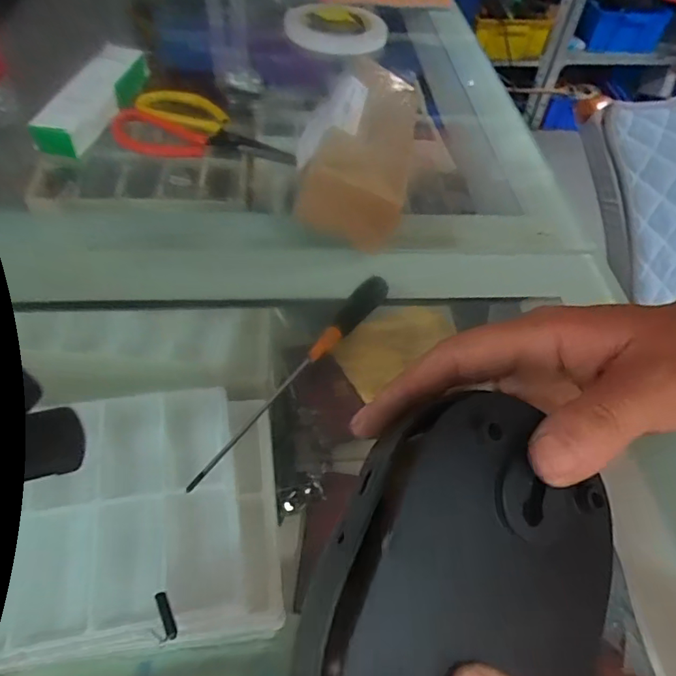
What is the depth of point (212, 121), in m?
0.46
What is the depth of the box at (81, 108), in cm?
46.4
